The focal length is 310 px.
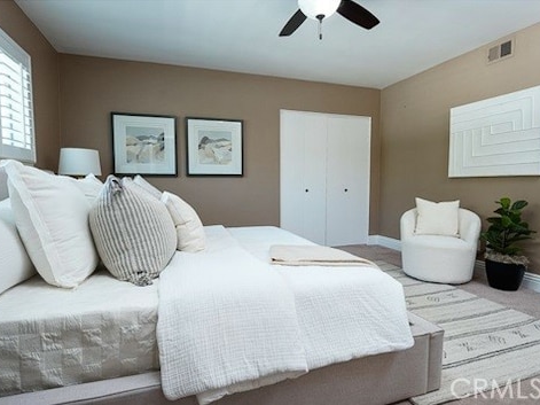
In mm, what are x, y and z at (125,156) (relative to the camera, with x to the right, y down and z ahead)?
(-1740, -554, 3769)

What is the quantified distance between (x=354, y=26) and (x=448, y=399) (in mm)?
2927

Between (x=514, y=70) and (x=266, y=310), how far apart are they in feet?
11.3

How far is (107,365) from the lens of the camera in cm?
102

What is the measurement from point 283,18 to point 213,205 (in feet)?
7.65

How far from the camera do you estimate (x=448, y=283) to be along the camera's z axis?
9.61ft

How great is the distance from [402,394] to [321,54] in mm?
3327

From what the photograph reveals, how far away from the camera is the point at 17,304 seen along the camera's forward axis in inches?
40.1

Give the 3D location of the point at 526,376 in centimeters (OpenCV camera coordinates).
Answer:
(132, 89, 155)

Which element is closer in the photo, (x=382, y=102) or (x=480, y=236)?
(x=480, y=236)

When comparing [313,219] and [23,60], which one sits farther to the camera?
[313,219]

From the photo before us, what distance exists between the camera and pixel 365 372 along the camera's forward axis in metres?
1.26

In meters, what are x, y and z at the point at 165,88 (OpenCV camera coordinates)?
(-1.28, -1.39, 3.82)

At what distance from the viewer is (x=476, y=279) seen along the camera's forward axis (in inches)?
123

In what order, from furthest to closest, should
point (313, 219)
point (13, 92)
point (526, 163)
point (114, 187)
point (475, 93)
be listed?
point (313, 219), point (475, 93), point (526, 163), point (13, 92), point (114, 187)

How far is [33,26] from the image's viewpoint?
112 inches

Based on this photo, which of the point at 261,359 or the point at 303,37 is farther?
the point at 303,37

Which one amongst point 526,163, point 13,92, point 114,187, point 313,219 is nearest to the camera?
point 114,187

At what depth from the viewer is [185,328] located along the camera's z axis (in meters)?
1.02

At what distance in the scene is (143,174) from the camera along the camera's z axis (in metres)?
3.81

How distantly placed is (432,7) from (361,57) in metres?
1.10

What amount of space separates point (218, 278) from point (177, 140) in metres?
3.06

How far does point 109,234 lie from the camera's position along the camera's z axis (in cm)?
127
